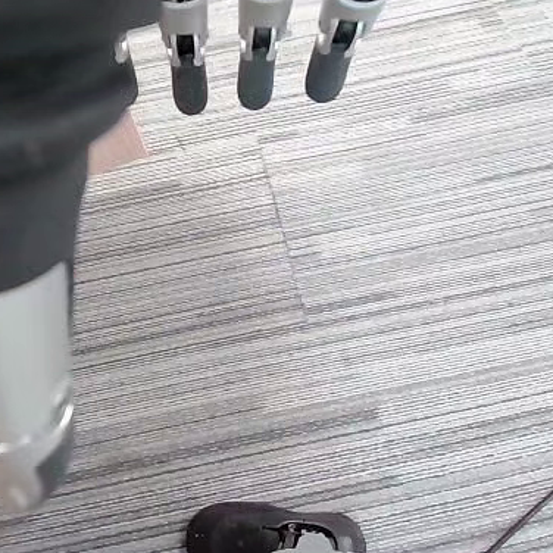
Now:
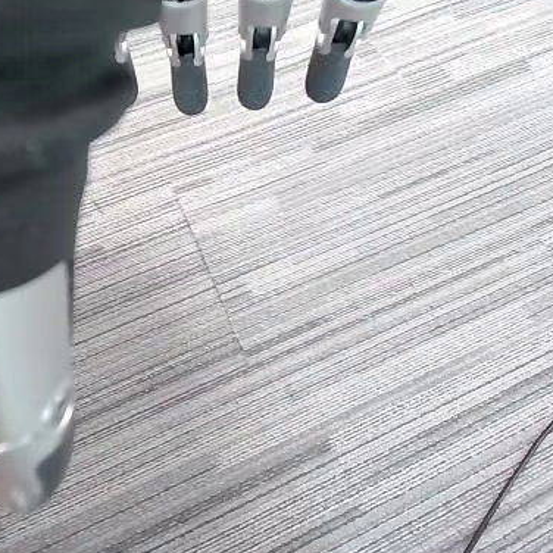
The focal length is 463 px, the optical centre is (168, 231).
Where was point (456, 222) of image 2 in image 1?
out of view
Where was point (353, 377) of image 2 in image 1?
[412, 356]
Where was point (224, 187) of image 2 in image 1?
[310, 144]
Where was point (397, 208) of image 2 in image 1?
[494, 196]
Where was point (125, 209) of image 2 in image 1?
[207, 150]
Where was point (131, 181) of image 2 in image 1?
[216, 123]
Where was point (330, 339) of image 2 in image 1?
[394, 314]
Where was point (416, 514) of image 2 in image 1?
[453, 497]
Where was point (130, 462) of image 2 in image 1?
[181, 385]
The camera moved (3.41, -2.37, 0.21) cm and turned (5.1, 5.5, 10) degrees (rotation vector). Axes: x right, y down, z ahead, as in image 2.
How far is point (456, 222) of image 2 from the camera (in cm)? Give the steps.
In image 1: out of view, so can't triangulate
Depth ≈ 57.3 cm
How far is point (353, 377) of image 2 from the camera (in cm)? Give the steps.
In image 1: (412, 356)
Lens distortion: small
With the camera's turn undone = (412, 356) rotated by (-5.1, -5.5, -10) degrees = (384, 354)
Shift in x = 384 − 353 = 31 px
Pixels from centre = 384 − 168 = 216 px
Depth = (focal length × move right − pixels from centre × move ahead) / shift = (463 × 3.41 − 216 × 0.21) / 31 = (1578.83 − 45.36) / 31 = 1533.47 / 31 = 49.5 cm
